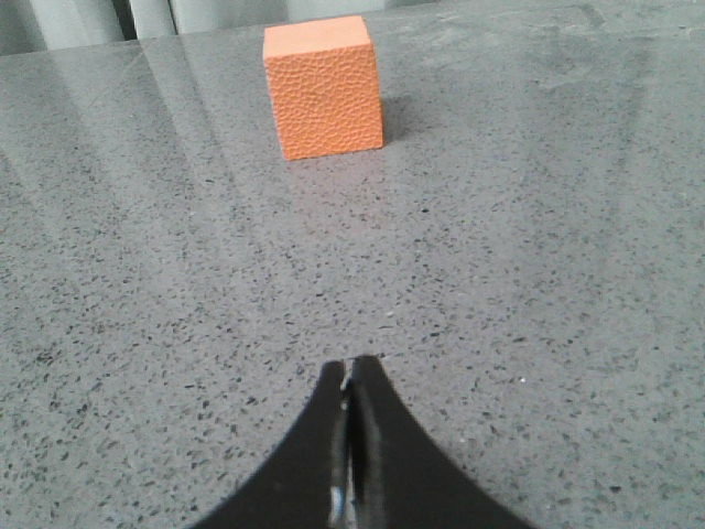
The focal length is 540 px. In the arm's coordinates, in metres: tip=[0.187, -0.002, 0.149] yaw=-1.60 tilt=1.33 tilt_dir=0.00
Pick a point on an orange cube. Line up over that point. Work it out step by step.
Orange cube: pixel (322, 84)
Spot straight below the gripper: (383, 517)
Offset right in the picture ≈ -0.018 m
Offset up in the picture ≈ 0.215 m
Picture right, in the arm's axes = (cos(yaw), sin(yaw)) = (cos(-1.60), sin(-1.60)) = (-0.029, -1.000)
Picture up, in the arm's axes = (-sin(yaw), cos(yaw)) = (1.000, -0.029)
Move = offset right × picture right + offset up × picture up = -0.018 × (-0.029, -1.000) + 0.215 × (1.000, -0.029) = (0.216, 0.012) m
Goal = tip + move = (0.187, -0.002) + (0.216, 0.012) = (0.403, 0.010) m
Length of the move = √(0.216² + 0.012²) = 0.216 m
Lined up before the move (within 0.02 m)? 0.216 ≥ 0.02, so no
